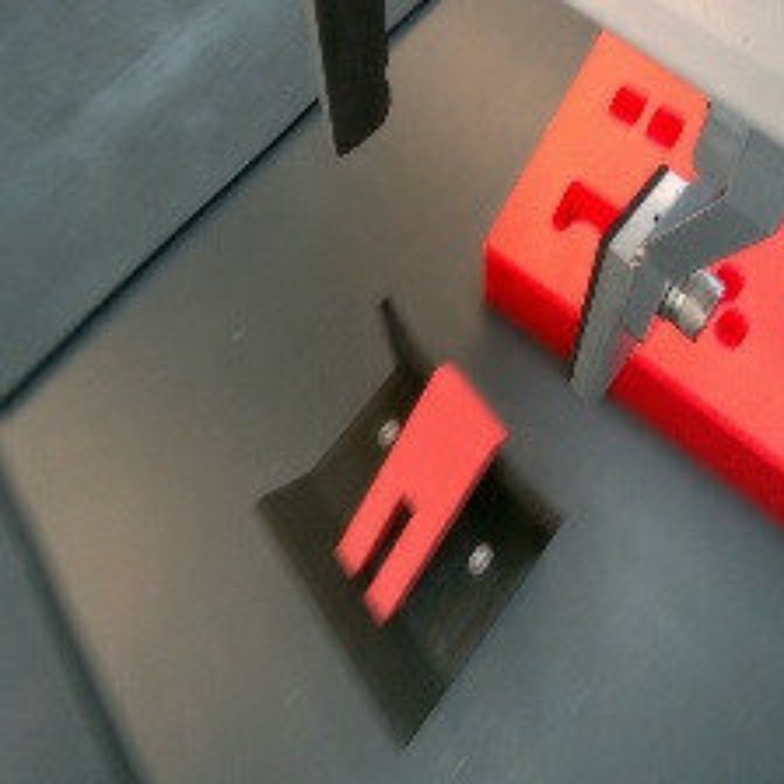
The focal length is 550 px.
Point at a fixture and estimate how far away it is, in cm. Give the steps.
Position in the image: (453, 624)
Edge pixels: (315, 466), (504, 598)
Size in the image = √((504 - 315)² + (598 - 466)²) = 231 px
Real size ≈ 12.3 cm
Depth = focal length · real size / size in the image = 550 · 12.3 / 231 = 29.3 cm
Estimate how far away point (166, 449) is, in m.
0.341
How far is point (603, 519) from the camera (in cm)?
31.1
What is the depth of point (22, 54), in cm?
33.3
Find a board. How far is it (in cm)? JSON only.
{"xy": [768, 372], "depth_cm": 28.0}
